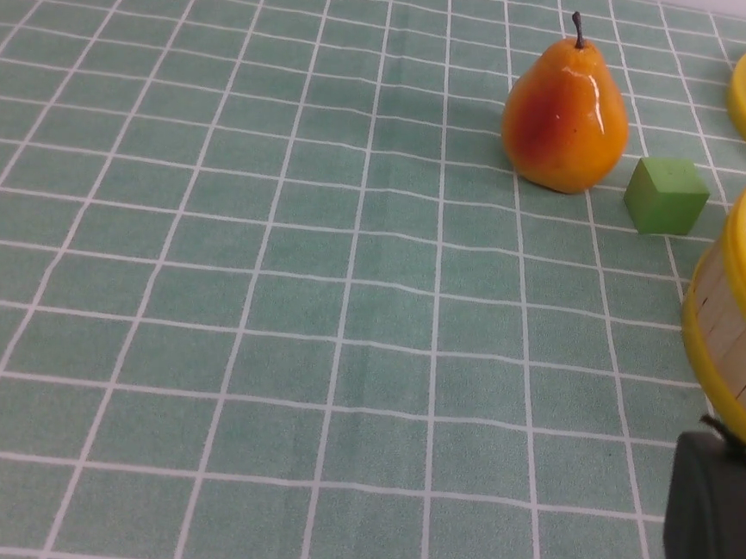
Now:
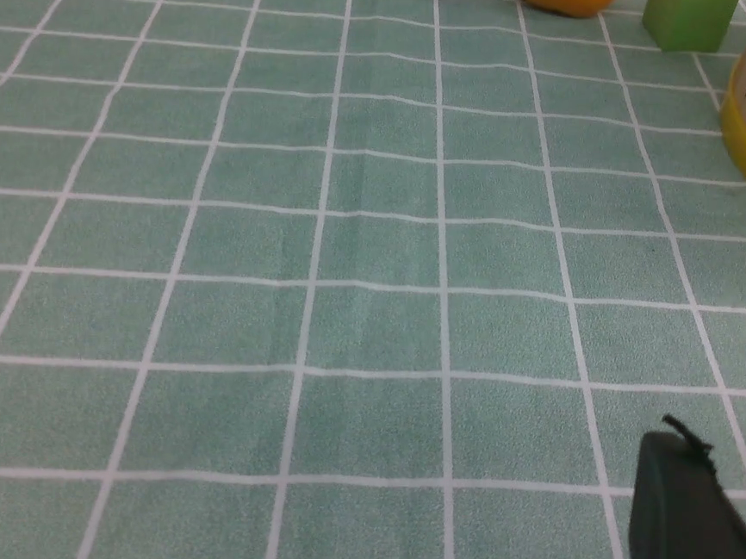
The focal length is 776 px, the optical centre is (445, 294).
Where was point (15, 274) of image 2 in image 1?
[70, 469]
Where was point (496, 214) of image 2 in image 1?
[478, 413]
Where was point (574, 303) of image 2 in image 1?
[537, 510]
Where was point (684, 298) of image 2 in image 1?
[632, 507]
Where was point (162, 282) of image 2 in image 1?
[191, 480]
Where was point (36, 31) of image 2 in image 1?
[88, 200]
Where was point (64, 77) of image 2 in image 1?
[112, 254]
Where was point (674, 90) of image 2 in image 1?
[645, 277]
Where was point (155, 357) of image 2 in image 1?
[184, 557]
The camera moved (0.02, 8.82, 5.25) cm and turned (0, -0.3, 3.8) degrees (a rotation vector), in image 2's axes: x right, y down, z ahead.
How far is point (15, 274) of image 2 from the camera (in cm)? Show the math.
Same point in image 1: (70, 469)
Lens distortion: small
With the camera's turn undone = (70, 469) rotated by (0, 0.3, -3.8) degrees = (87, 493)
Parallax in y = 493 − 274 = 219 px
Pixels from centre = 493 − 294 = 199 px
Depth = (focal length × move down − pixels from centre × move ahead) ÷ parallax = (776 × 8.82 − 199 × 5.25) ÷ 219 = (6844.32 − 1044.75) ÷ 219 = 5799.57 ÷ 219 = 26.5 cm
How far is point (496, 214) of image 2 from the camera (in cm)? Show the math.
Same point in image 1: (478, 413)
Lens distortion: small
With the camera's turn undone = (478, 413) rotated by (0, 0.3, -3.8) degrees = (490, 410)
Parallax in y = 410 − 214 = 196 px
Pixels from centre = 410 − 294 = 116 px
Depth = (focal length × move down − pixels from centre × move ahead) ÷ parallax = (776 × 8.82 − 116 × 5.25) ÷ 196 = (6844.32 − 609) ÷ 196 = 6235.32 ÷ 196 = 31.8 cm
